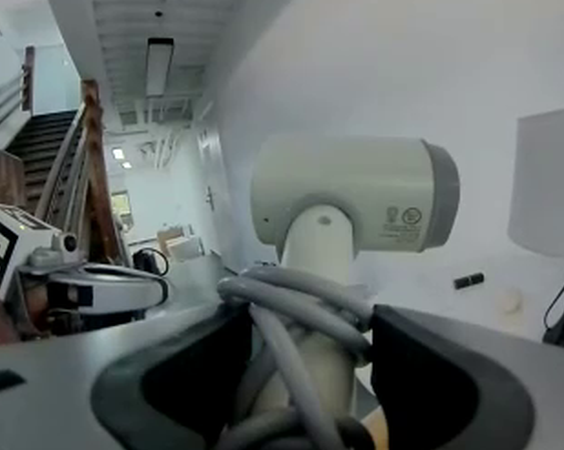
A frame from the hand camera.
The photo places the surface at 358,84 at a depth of 105 cm.
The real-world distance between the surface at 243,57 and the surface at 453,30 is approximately 197 cm.
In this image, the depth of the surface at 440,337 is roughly 8 cm.
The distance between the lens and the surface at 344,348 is 10 cm.
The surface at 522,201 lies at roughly 29 cm from the camera.
